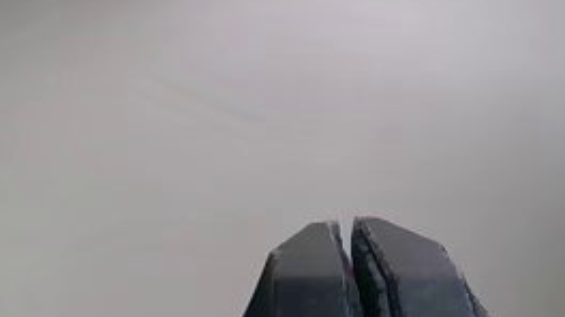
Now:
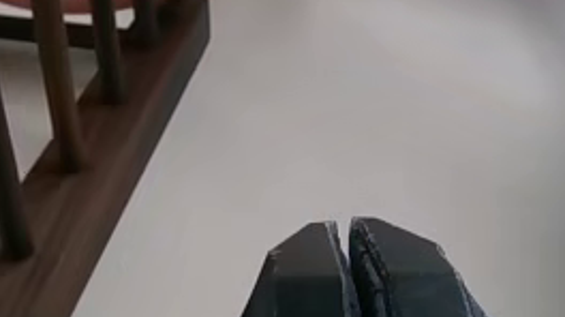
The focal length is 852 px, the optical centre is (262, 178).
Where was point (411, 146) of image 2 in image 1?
[278, 26]
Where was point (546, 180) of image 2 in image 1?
[431, 48]
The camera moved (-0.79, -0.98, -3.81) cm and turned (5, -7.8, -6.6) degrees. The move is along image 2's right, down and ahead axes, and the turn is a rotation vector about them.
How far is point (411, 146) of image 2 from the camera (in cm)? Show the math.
Match in image 1: (278, 26)
Lens distortion: small
Without the rotation = (278, 26) rotated by (-5, 7.8, 6.6) degrees = (407, 110)
Parallax in y = 110 - 146 = -36 px
Pixels from centre = 110 - 178 = -68 px
Depth = (focal length * move down - pixels from centre * move ahead) / parallax = (852 * (-0.98) - (-68) * (-3.81)) / (-36) = (-834.96 - 259.08) / (-36) = -1094.04 / (-36) = 30.4 cm
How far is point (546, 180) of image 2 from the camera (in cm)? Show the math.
Match in image 1: (431, 48)
Lens distortion: small
Without the rotation = (431, 48) rotated by (-5, 7.8, 6.6) degrees = (564, 147)
Parallax in y = 147 - 180 = -33 px
Pixels from centre = 147 - 178 = -31 px
Depth = (focal length * move down - pixels from centre * move ahead) / parallax = (852 * (-0.98) - (-31) * (-3.81)) / (-33) = (-834.96 - 118.11) / (-33) = -953.07 / (-33) = 28.9 cm
